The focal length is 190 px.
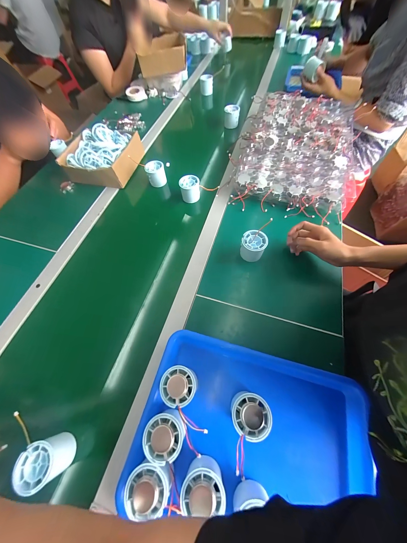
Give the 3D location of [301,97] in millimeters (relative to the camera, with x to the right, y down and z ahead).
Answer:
(322, -573, 615)

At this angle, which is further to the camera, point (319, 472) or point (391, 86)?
point (391, 86)

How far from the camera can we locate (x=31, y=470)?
0.868ft

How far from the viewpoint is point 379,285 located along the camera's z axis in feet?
1.494

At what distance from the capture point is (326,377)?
1.014ft

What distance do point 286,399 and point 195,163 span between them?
1.236 metres

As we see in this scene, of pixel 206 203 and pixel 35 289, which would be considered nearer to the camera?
pixel 35 289

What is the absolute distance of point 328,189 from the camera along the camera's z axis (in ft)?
1.526

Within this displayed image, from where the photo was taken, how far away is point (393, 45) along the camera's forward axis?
586mm

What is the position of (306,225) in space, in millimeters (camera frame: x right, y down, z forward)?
(217, -98, 395)

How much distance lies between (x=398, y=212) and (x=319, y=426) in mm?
1395

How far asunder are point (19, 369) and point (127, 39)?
135.7 centimetres

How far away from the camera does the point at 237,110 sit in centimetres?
65.6

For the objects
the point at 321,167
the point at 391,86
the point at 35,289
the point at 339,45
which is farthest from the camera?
the point at 339,45

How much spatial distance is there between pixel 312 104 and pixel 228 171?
0.341 meters

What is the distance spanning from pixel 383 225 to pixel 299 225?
132.9 cm

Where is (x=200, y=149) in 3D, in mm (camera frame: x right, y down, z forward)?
(-15, -677, 1033)

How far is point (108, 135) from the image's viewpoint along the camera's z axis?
58.4cm

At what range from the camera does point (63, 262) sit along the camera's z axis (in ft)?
1.571

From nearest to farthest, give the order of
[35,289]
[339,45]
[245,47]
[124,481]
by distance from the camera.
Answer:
1. [124,481]
2. [35,289]
3. [339,45]
4. [245,47]

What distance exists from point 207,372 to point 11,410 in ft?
2.125

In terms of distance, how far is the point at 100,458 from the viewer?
13.45 inches

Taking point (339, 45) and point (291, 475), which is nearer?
point (291, 475)
